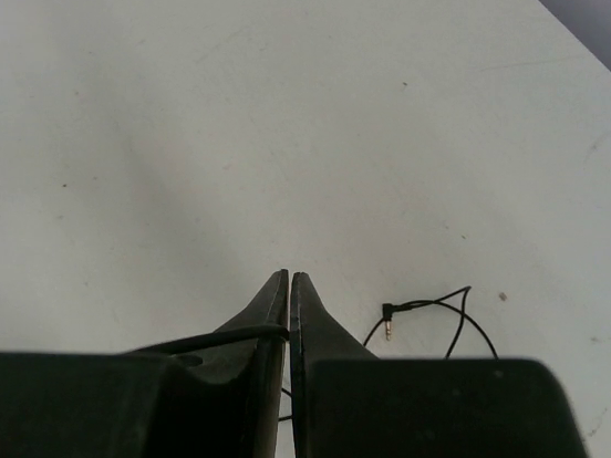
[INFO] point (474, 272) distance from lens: 34.2 cm
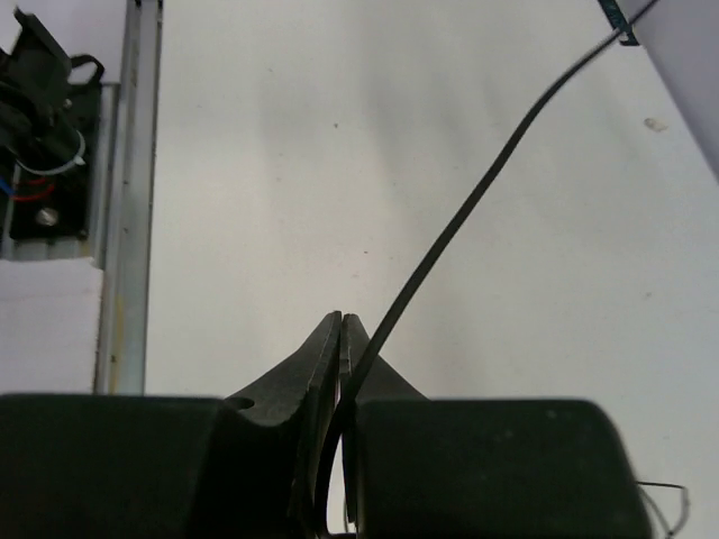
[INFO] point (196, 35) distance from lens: 57.1 cm
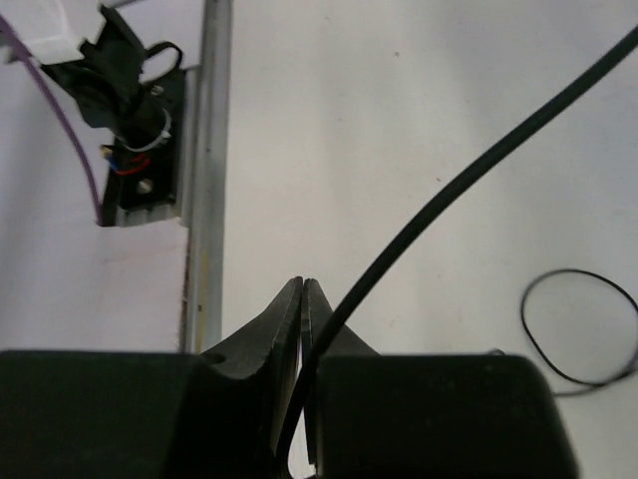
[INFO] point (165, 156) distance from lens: 44.1 cm
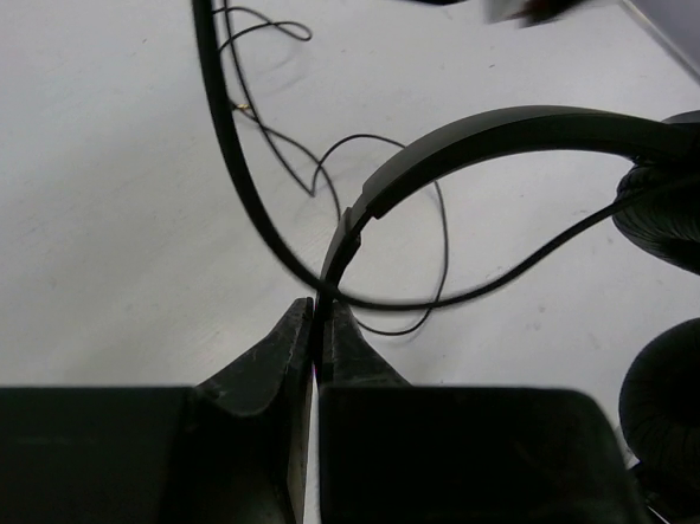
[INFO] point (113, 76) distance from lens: 35.9 cm
